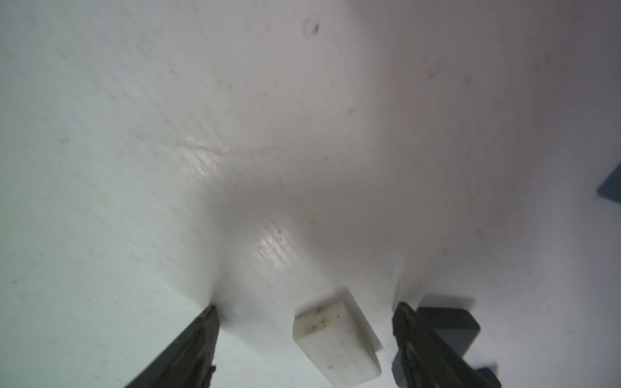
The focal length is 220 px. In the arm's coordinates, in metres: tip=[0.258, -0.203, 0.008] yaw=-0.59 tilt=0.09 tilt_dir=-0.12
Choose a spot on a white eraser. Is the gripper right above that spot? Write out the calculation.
White eraser: pixel (336, 342)
Spot straight below the gripper: (307, 314)
Offset right in the picture ≈ 0.011 m
Offset up in the picture ≈ -0.008 m
Picture right, in the arm's axes = (cos(yaw), sin(yaw)) = (cos(-0.59), sin(-0.59)) = (0.831, -0.556)
Picture up, in the arm's axes = (-sin(yaw), cos(yaw)) = (0.556, 0.831)
Move = offset right * picture right + offset up * picture up = 0.011 * (0.831, -0.556) + (-0.008) * (0.556, 0.831) = (0.005, -0.013) m
Goal = tip + move = (0.258, -0.203) + (0.005, -0.013) = (0.263, -0.216) m
Distance to move = sqrt(0.005^2 + (-0.013)^2) = 0.014 m
Lined up (within 0.02 m)? 0.014 < 0.02, so yes
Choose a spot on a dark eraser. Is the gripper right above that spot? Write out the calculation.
Dark eraser: pixel (451, 326)
Spot straight below the gripper: (307, 314)
Offset right in the picture ≈ 0.061 m
Offset up in the picture ≈ -0.003 m
Picture right, in the arm's axes = (cos(yaw), sin(yaw)) = (cos(-0.59), sin(-0.59)) = (0.831, -0.556)
Picture up, in the arm's axes = (-sin(yaw), cos(yaw)) = (0.556, 0.831)
Move = offset right * picture right + offset up * picture up = 0.061 * (0.831, -0.556) + (-0.003) * (0.556, 0.831) = (0.049, -0.036) m
Goal = tip + move = (0.258, -0.203) + (0.049, -0.036) = (0.307, -0.239) m
Distance to move = sqrt(0.049^2 + (-0.036)^2) = 0.061 m
Lined up (within 0.02 m)? 0.061 >= 0.02, so no
